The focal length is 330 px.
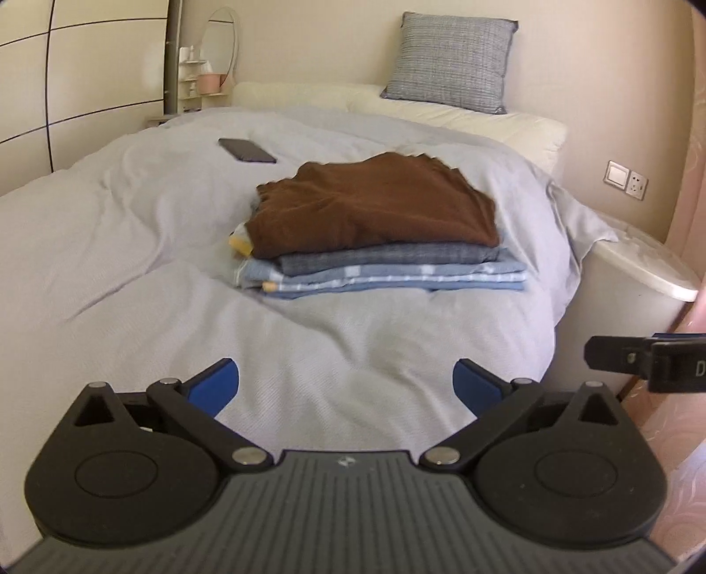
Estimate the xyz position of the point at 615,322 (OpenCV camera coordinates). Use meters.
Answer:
(0.627, 0.094, 0.582)

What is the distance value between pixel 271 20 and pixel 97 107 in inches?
47.19

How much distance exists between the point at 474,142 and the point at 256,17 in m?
1.403

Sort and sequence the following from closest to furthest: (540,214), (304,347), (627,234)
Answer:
(304,347) < (540,214) < (627,234)

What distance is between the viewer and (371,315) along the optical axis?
305mm

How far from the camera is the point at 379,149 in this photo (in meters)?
0.748

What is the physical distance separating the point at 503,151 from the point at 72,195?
1102mm

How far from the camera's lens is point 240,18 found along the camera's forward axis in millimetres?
1312

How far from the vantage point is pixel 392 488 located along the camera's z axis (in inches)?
2.06

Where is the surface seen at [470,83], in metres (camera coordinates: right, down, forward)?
(0.381, -0.627, 0.846)

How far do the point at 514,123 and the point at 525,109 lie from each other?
5.93 inches

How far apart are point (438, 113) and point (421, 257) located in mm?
806

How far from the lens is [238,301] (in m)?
0.317

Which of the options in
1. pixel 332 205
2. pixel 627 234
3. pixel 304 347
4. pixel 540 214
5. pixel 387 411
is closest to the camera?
pixel 387 411

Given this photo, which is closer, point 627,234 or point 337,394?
point 337,394

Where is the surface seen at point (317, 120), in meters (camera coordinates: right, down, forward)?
(-0.098, -0.493, 0.909)

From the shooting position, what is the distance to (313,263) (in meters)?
0.318

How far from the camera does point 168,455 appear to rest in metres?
0.056

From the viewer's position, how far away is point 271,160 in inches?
23.21

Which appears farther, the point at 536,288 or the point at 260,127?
the point at 260,127

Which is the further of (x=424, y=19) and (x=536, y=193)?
(x=424, y=19)

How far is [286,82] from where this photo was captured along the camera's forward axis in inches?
53.18

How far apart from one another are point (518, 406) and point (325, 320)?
0.769 ft
